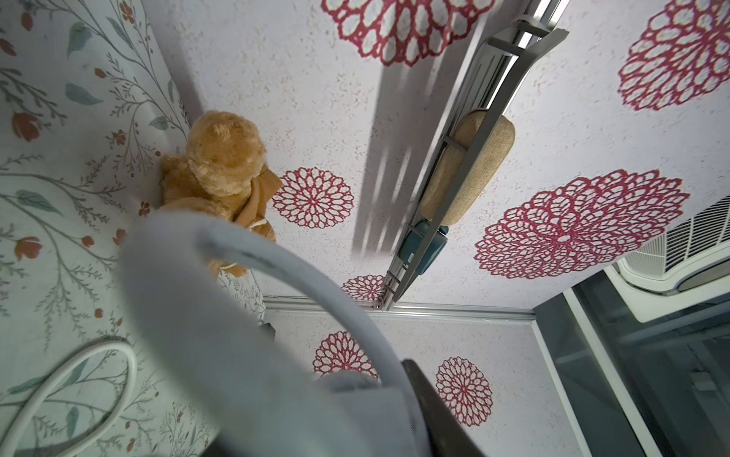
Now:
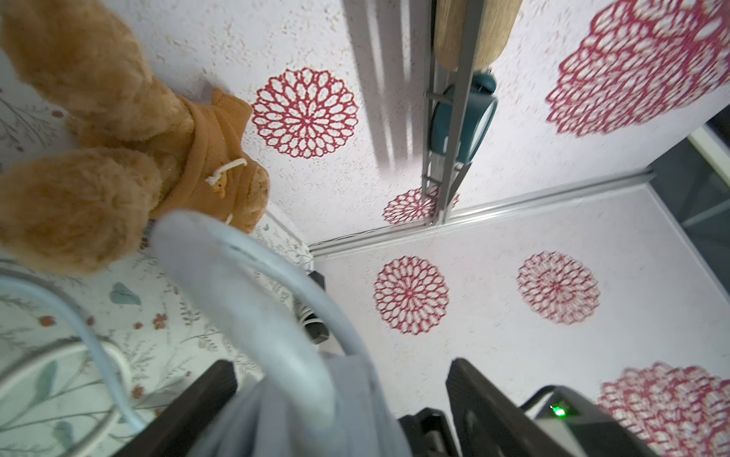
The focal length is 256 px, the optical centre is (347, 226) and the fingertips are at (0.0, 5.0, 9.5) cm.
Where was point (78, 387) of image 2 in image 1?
[93, 379]
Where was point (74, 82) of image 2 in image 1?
[229, 172]
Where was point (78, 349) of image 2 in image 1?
[109, 347]
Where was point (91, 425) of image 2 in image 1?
[88, 420]
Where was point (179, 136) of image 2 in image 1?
[240, 198]
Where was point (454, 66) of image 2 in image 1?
[429, 218]
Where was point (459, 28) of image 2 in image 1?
[437, 203]
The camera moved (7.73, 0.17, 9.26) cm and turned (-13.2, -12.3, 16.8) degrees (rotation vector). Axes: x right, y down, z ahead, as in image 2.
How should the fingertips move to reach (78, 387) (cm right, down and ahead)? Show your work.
Same point in image 1: (93, 379)
Lens distortion: small
Corrected for the turn = (93, 379) rotated by (13.2, 12.3, -16.8) degrees = (236, 336)
Shift in x = 236 - 78 = 158 px
Pixels from centre = 236 - 347 = -111 px
Depth = (focal length * move right - pixels from centre * move ahead) / shift = (256 * 7.73 - (-111) * 9.26) / 158 = (1978.88 - (-1027.86)) / 158 = 3006.74 / 158 = 19.0 cm
Right of the camera ≈ -20.0 cm
Down from the camera ≈ 11.2 cm
From the fingertips = (right, down, depth) - fingertips = (-20.0, 11.2, 19.0) - (0.0, 5.0, 9.5) = (-20.0, 6.2, 9.5) cm
Between the fingers? no
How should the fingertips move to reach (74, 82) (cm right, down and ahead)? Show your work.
Same point in image 1: (229, 172)
Lens distortion: small
Corrected for the turn = (229, 172) rotated by (13.2, 12.3, -16.8) degrees = (267, 143)
Shift in x = 267 - 74 = 193 px
Pixels from centre = 267 - 347 = -80 px
Depth = (focal length * move right - pixels from centre * move ahead) / shift = (256 * 7.73 - (-80) * 9.26) / 193 = (1978.88 - (-740.8)) / 193 = 2719.68 / 193 = 14.1 cm
Right of the camera ≈ -15.1 cm
Down from the camera ≈ -7.5 cm
From the fingertips = (right, down, depth) - fingertips = (-15.1, -7.5, 14.1) - (0.0, 5.0, 9.5) = (-15.1, -12.5, 4.6) cm
Between the fingers? no
